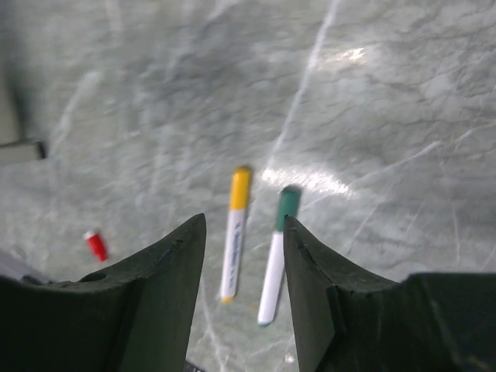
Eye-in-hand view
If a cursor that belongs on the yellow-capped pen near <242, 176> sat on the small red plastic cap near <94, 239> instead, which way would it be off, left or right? left
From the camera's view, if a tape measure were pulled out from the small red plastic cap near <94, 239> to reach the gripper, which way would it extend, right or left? right
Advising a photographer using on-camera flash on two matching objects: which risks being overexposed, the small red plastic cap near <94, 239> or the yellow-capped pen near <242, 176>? the yellow-capped pen
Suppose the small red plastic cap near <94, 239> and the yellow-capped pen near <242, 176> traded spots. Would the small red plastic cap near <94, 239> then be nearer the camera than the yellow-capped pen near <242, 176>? yes
